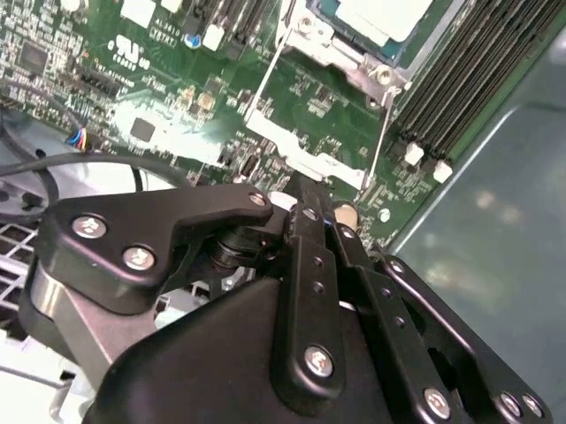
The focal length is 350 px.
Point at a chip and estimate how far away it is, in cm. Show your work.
Pixel: (142, 130)
Edge pixels: (133, 125), (152, 135)
Apparent size = √((152 − 133)² + (135 − 125)²) = 21 px
True size ≈ 1.1 cm
Depth = focal length × true size / apparent size = 350 × 1.1 / 21 = 18.3 cm
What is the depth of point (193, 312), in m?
0.07
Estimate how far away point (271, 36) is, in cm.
17.3
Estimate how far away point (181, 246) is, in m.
0.10
